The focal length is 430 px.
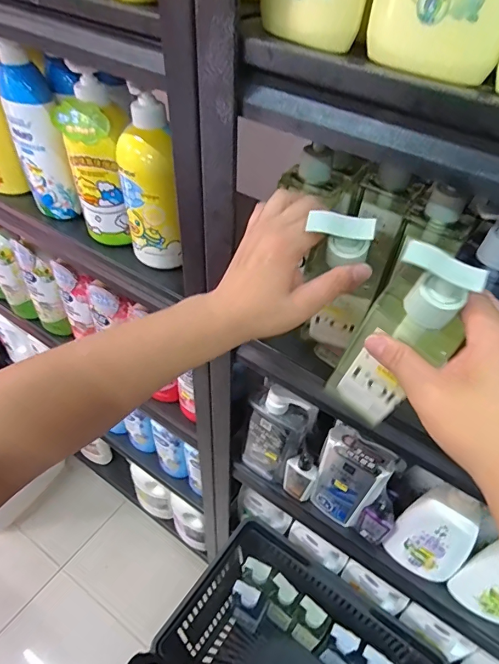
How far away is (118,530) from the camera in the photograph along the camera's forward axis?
1576 mm

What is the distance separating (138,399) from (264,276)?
5.97 inches

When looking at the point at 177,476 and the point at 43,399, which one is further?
the point at 177,476

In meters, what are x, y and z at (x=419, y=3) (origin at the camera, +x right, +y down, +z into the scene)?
(0.106, -0.203, 0.274)

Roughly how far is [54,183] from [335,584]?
915 millimetres

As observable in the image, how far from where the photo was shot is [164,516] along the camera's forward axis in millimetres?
1423

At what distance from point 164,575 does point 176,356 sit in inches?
62.13

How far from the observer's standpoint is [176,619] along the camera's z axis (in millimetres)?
799

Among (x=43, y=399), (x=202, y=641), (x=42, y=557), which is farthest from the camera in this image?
(x=42, y=557)

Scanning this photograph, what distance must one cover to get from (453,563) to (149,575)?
1.339m

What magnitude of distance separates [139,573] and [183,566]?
0.169 meters

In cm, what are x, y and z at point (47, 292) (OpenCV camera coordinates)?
(-42.5, -8.1, 92.8)

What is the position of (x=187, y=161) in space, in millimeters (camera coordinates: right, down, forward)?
(-60, -166, 432)

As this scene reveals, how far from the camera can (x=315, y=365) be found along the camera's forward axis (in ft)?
1.732

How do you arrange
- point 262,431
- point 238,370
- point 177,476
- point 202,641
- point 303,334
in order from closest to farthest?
point 303,334 < point 262,431 < point 238,370 < point 202,641 < point 177,476

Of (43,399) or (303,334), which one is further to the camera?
(303,334)

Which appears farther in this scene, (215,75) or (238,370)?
(238,370)

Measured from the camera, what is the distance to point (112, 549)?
1.557 meters

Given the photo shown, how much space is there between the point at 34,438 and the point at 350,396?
286 millimetres

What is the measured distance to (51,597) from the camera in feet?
4.743

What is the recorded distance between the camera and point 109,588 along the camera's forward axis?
153.6 cm

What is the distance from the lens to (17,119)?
619 millimetres

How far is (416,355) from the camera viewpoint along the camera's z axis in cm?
31.3
